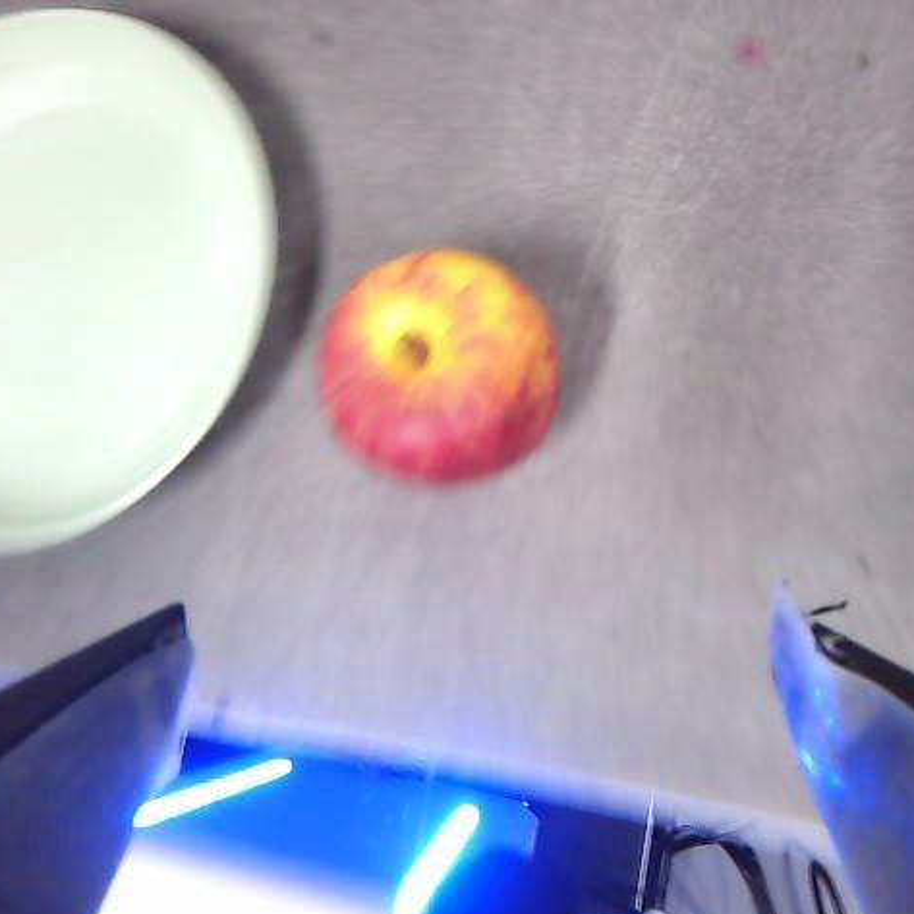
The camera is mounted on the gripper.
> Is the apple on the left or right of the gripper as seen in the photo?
Left
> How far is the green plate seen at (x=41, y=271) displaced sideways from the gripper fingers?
17.9 centimetres to the left
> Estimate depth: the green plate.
35.2 centimetres
